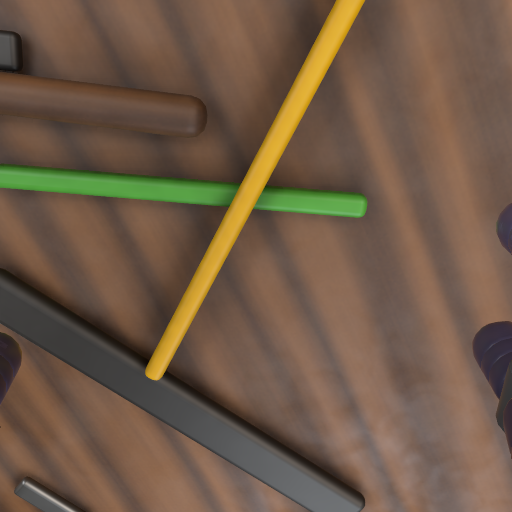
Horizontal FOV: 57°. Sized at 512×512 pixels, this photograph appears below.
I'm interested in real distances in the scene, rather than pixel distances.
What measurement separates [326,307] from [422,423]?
12.5 cm

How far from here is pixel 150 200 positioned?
1.014 feet

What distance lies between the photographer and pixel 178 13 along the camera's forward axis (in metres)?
0.268

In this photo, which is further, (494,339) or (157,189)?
(157,189)

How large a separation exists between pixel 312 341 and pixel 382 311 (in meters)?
0.054

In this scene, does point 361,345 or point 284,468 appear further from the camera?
point 284,468

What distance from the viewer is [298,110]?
25.6 centimetres

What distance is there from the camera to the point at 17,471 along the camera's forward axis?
1.326ft

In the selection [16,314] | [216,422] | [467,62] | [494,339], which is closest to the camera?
[494,339]

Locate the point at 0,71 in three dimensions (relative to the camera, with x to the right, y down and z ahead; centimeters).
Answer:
(-15.6, -11.3, 28.6)

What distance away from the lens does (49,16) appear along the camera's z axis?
0.895 feet

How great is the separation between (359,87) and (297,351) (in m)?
0.185

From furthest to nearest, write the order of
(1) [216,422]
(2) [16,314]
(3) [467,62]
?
(1) [216,422] → (2) [16,314] → (3) [467,62]

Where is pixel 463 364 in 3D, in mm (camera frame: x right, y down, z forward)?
(150, 78, 338)

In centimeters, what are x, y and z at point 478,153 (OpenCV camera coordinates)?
(13.6, -6.2, 28.5)

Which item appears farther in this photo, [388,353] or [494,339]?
[388,353]

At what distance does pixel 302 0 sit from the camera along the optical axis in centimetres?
26.1

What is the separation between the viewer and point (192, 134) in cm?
27.2

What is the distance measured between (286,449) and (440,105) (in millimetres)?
270

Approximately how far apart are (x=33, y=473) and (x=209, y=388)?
0.603 ft

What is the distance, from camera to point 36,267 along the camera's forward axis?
0.332 metres

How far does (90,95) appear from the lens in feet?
0.870

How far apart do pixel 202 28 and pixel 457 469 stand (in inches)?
14.62
